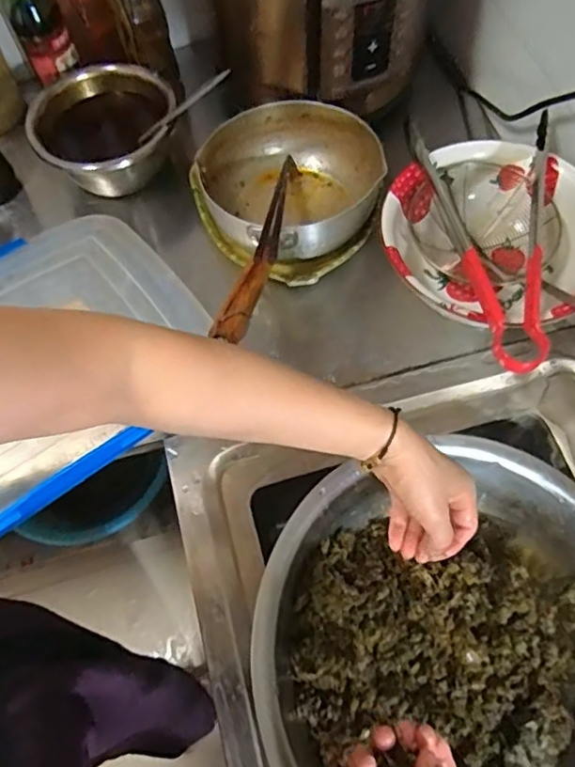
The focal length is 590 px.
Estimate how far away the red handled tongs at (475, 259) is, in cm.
56.8
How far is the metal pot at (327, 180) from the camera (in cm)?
67.3
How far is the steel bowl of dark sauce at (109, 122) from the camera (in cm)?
72.1
